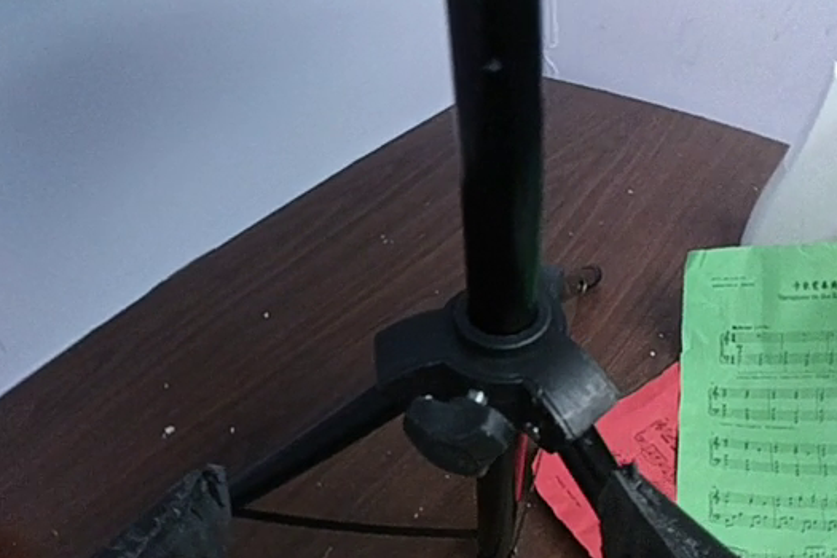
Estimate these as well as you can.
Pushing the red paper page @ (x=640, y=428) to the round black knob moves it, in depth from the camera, closer
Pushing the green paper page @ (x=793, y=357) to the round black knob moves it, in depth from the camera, closer
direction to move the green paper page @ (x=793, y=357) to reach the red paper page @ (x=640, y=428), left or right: left
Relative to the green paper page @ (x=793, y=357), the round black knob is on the left in the image.
